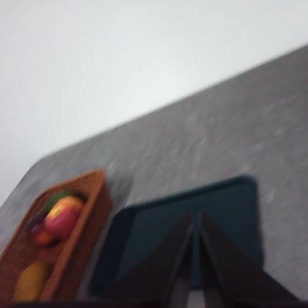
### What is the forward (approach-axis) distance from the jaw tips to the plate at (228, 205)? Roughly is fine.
26 centimeters.

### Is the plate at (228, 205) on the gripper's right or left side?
Right.

